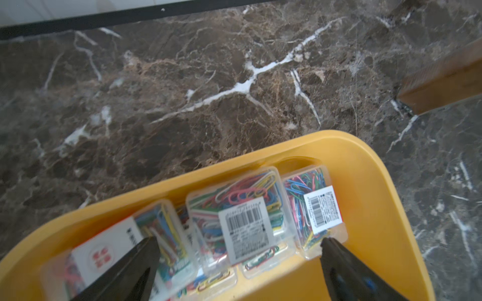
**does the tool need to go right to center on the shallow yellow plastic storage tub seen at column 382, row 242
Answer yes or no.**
yes

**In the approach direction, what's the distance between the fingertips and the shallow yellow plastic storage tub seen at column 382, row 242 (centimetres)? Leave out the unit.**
2.9

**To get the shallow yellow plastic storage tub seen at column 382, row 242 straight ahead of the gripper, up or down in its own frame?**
down

